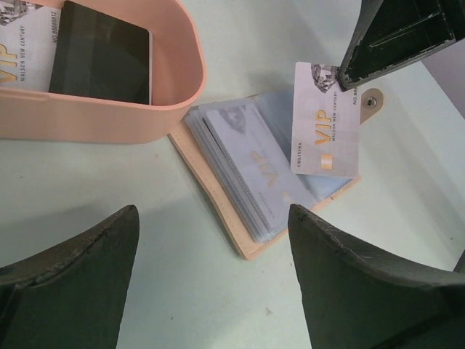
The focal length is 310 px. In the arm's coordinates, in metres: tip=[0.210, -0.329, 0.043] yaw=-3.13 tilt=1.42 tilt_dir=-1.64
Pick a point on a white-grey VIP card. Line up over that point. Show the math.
White-grey VIP card: pixel (327, 107)
Where the gripper would land: (181, 235)
Error right in the image ≈ 0.095 m
Error up in the image ≈ 0.103 m
Image right, in the arm's axes = (cos(yaw), sin(yaw)) = (cos(-3.13), sin(-3.13)) = (-1.000, -0.012)
Image up, in the arm's axes = (-sin(yaw), cos(yaw)) = (0.012, -1.000)
Move = error right × image right + error up × image up = 0.095 × (-1.000, -0.012) + 0.103 × (0.012, -1.000) = (-0.094, -0.104) m
New position = tip + move = (0.210, -0.329) + (-0.094, -0.104) = (0.116, -0.433) m
Distance to move = √((-0.094)² + (-0.104)²) = 0.140 m
Lined up before the move (within 0.02 m)? 0.140 ≥ 0.02, so no
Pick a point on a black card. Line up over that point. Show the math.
Black card: pixel (102, 54)
Where the gripper would land: (181, 235)
Error right in the image ≈ -0.064 m
Error up in the image ≈ 0.098 m
Image right, in the arm's axes = (cos(yaw), sin(yaw)) = (cos(-3.13), sin(-3.13)) = (-1.000, -0.012)
Image up, in the arm's axes = (-sin(yaw), cos(yaw)) = (0.012, -1.000)
Move = error right × image right + error up × image up = -0.064 × (-1.000, -0.012) + 0.098 × (0.012, -1.000) = (0.065, -0.097) m
New position = tip + move = (0.210, -0.329) + (0.065, -0.097) = (0.275, -0.426) m
Distance to move = √(0.065² + (-0.097)²) = 0.117 m
Lined up before the move (within 0.02 m)? 0.117 ≥ 0.02, so no
